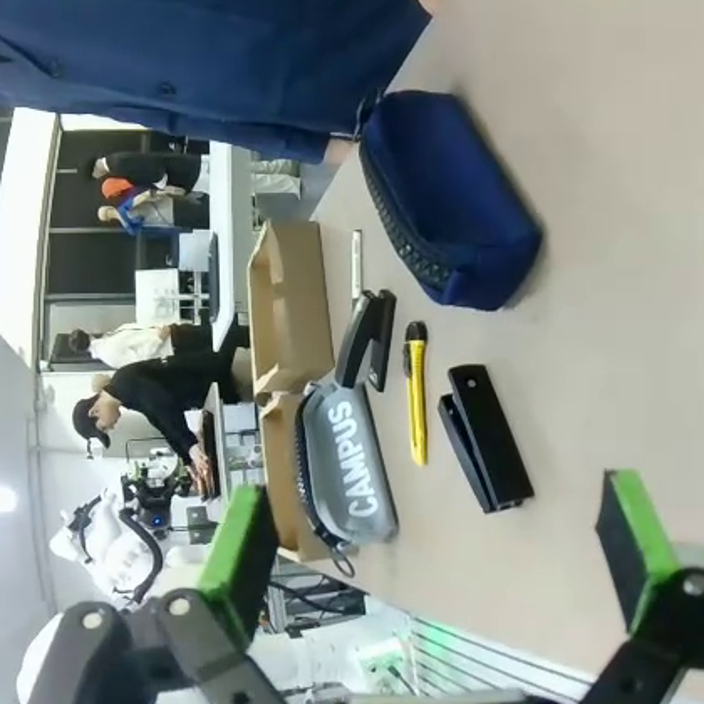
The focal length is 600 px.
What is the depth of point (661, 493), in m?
0.320
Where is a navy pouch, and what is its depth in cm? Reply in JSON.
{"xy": [455, 205], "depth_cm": 44.0}
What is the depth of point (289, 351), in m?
0.857
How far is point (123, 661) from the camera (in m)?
0.091
